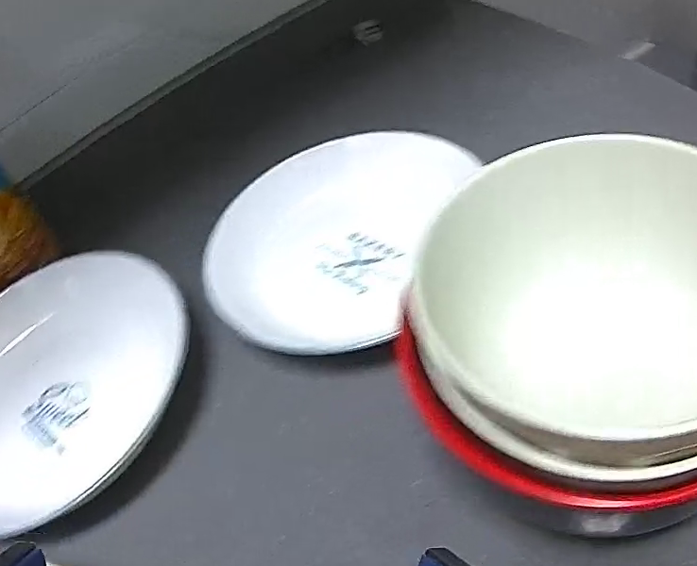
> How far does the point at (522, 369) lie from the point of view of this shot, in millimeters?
294 millimeters
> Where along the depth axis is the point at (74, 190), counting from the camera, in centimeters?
53.6 centimeters
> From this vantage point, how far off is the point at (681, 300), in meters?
0.274 meters
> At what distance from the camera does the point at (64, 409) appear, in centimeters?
39.4 centimeters
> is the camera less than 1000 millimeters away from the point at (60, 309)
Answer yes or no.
Yes
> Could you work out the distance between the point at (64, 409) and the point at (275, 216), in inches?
7.0 inches
